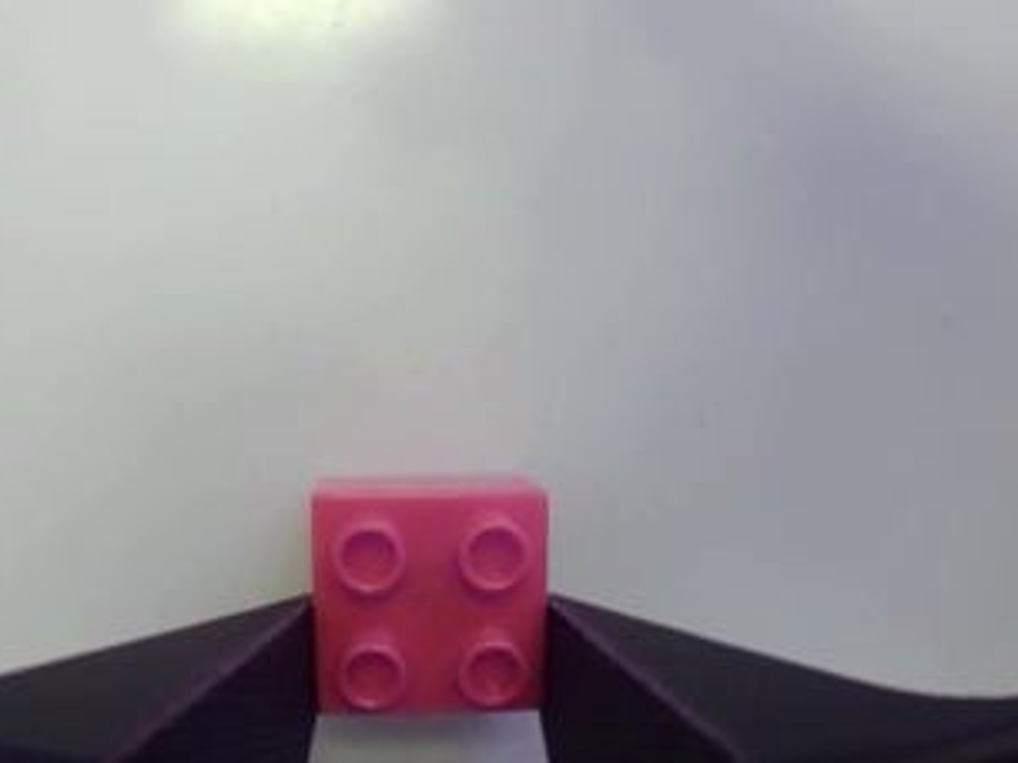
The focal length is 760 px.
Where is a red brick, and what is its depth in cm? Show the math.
Pixel: (433, 594)
Edges: (313, 597), (544, 597)
Size in pixels = 544 - 313 = 231 px
True size ≈ 3.1 cm
Distance from the camera = focal length · true size / size in pixels = 760 · 3.1 / 231 = 10.2 cm
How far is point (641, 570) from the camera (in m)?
0.12
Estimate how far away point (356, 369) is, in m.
0.12
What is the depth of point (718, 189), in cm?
12.5
